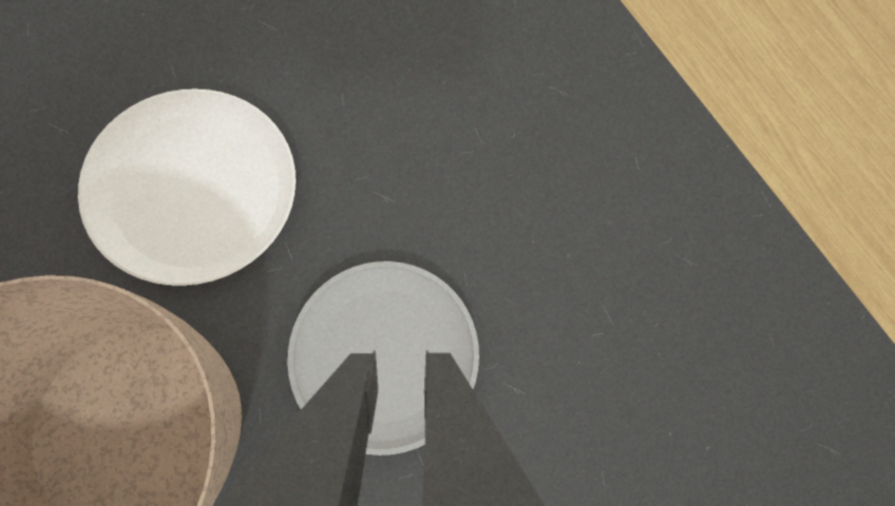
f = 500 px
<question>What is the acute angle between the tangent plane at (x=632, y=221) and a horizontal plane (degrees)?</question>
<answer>0</answer>
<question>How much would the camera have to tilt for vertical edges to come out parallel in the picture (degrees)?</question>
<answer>77</answer>
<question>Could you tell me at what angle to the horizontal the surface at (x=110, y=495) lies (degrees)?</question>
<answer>0</answer>
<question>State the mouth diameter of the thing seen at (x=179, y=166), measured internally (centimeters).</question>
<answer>15.1</answer>
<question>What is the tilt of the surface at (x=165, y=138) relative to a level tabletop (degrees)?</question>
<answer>0</answer>
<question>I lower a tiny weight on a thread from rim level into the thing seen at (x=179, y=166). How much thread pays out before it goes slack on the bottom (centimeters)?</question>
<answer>1.3</answer>
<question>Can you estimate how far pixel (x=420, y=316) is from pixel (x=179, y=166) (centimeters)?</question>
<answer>22.1</answer>
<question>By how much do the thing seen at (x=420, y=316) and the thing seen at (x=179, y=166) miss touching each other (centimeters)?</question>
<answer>4.8</answer>
